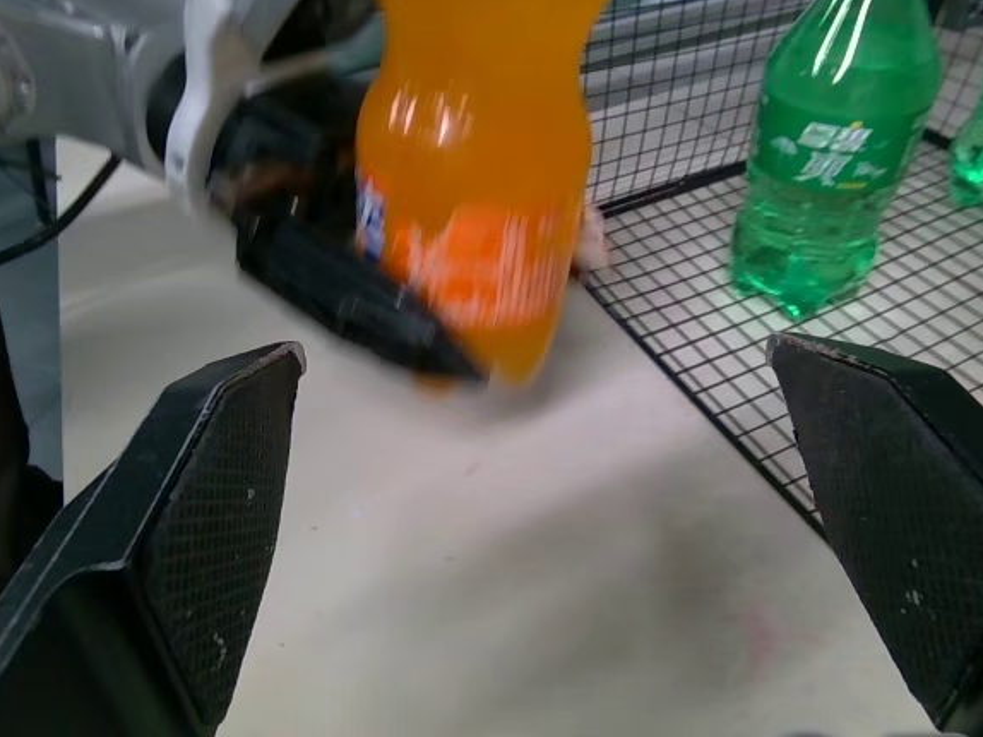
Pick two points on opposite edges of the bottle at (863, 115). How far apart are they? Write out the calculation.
Physical span: about 6.0 cm
Edge pixels: (764, 79), (920, 136)
Span in pixels = sqrt((920 - 764)^2 + (136 - 79)^2) = 166 px
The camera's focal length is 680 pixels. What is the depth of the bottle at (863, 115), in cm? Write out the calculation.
Distance from the camera = focal length * physical span / span in pixels = 680 * 6.0 / 166 = 24.6 cm
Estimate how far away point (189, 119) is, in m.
0.185
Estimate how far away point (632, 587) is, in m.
0.213
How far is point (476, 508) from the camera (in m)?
0.238
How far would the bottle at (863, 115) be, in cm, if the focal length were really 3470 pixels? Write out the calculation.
Distance from the camera = focal length * physical span / span in pixels = 3470 * 6.0 / 166 = 125.4 cm
